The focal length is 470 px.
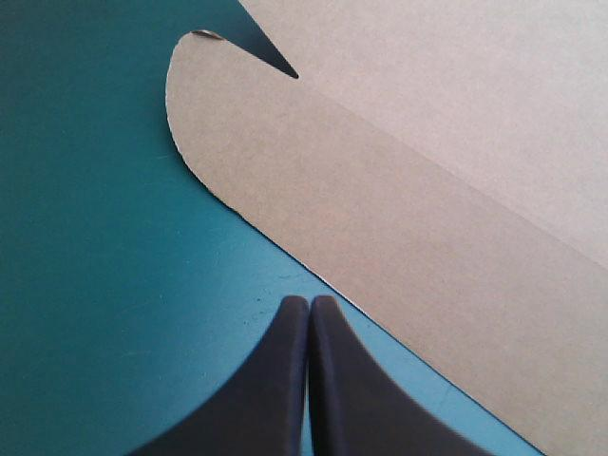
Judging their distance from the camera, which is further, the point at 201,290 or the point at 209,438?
the point at 201,290

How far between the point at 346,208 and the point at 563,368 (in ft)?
0.508

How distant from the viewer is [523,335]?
0.275 metres

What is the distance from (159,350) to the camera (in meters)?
0.265

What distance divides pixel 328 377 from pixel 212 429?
24 mm

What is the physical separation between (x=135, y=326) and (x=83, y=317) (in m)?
0.031

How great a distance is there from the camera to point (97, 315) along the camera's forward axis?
0.898 ft

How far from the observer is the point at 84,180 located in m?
0.319

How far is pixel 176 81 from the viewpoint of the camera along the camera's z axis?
36.0 centimetres

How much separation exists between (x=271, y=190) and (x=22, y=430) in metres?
0.191

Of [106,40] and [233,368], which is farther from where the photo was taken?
[106,40]

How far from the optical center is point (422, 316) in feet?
0.914

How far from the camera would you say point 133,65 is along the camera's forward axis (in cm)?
37.3

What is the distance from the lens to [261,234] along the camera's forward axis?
1.002 ft

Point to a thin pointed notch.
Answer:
[275, 59]

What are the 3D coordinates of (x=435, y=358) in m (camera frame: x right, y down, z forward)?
(0.075, 0.086, 0.267)

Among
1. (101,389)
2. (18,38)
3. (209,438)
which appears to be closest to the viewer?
(209,438)

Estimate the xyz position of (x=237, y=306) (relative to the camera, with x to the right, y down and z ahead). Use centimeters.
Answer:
(-3.9, 5.9, 27.8)
